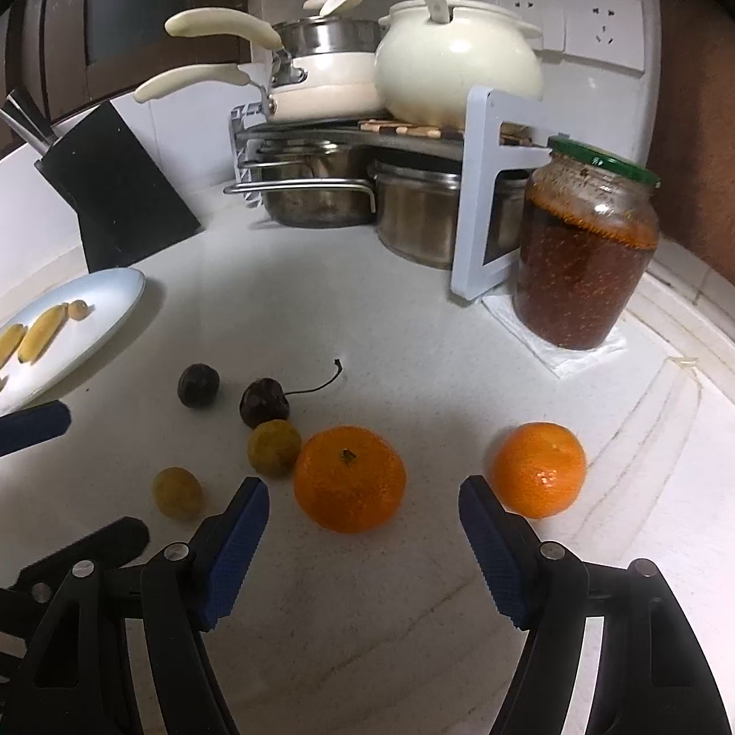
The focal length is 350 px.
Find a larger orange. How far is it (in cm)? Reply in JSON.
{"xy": [350, 475], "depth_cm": 13.2}
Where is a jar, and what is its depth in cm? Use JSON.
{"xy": [588, 217], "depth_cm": 15.7}
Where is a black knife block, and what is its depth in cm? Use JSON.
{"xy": [130, 212], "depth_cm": 32.6}
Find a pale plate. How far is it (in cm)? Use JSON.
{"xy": [111, 292], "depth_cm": 30.4}
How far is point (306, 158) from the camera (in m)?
0.318
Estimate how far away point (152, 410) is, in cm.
20.3
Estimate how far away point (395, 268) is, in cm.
31.3
